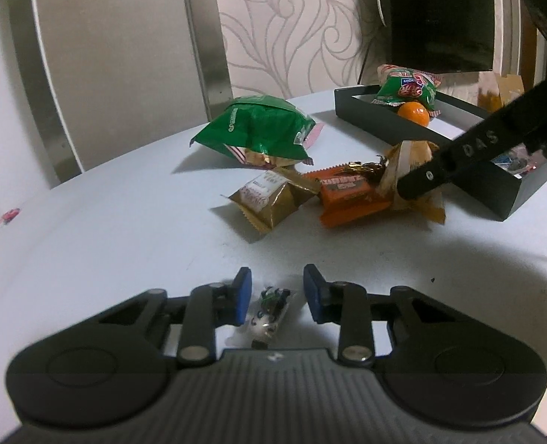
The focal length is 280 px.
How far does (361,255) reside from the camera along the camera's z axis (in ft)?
0.600

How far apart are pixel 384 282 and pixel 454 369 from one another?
0.118 meters

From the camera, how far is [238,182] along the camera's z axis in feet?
0.908

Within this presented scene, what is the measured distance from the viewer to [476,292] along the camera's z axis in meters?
0.140

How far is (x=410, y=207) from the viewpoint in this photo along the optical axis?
194mm

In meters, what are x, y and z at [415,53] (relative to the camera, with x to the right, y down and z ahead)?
(0.423, -0.496, 0.630)

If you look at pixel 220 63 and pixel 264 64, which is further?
pixel 264 64

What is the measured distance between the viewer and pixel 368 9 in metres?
0.575

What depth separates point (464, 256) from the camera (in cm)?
16.5

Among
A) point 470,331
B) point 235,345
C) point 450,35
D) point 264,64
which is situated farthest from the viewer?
point 450,35

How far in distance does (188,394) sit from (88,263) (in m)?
0.214

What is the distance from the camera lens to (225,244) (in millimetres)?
208

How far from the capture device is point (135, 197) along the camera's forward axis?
0.916 ft

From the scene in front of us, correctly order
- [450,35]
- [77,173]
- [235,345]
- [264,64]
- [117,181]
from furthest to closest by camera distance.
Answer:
[450,35] > [264,64] > [77,173] > [117,181] > [235,345]

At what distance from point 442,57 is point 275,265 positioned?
38.30 inches

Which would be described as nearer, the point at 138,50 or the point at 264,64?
the point at 138,50

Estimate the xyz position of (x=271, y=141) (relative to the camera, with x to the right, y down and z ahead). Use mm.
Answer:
(-2, -84, 279)

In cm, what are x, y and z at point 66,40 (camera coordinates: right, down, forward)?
(-35.8, -30.2, 29.3)

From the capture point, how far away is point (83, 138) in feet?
1.338

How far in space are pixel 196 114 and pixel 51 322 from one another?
450mm

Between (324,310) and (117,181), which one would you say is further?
(117,181)

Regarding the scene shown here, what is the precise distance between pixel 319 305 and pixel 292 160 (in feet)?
0.619

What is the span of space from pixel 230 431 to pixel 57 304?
215mm
